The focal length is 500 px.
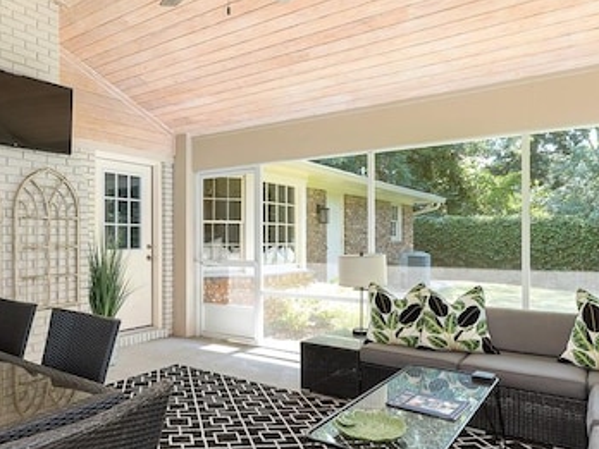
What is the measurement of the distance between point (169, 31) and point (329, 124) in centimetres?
181

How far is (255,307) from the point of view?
5.73 meters

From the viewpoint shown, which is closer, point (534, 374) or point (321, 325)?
point (534, 374)

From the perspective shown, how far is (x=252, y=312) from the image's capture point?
5757 millimetres

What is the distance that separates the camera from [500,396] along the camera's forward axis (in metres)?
3.19

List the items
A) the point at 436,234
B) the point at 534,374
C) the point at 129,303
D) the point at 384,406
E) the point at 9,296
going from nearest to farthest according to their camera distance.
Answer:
the point at 384,406 → the point at 534,374 → the point at 9,296 → the point at 436,234 → the point at 129,303

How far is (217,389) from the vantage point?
3893mm

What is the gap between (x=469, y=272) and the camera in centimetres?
451

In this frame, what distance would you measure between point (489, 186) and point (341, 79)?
1.58 m

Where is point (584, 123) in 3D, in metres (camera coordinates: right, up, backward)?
(2.12, 0.75, -4.11)

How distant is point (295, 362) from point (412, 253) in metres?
1.56

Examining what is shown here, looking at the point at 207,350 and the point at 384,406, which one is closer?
the point at 384,406

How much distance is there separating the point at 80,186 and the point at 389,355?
307 cm

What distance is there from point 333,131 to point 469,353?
259cm

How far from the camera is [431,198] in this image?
4.74m

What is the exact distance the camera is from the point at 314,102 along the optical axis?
5060 mm

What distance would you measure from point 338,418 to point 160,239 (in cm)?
426

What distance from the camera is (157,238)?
600 cm

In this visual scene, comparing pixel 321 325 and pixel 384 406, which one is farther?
pixel 321 325

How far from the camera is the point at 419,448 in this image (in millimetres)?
2032

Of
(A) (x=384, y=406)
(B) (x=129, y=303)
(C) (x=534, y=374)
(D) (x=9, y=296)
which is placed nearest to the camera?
(A) (x=384, y=406)

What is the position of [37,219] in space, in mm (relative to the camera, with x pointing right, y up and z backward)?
(-2256, 44, -4073)

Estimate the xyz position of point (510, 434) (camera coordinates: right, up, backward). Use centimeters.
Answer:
(128, -130, -317)
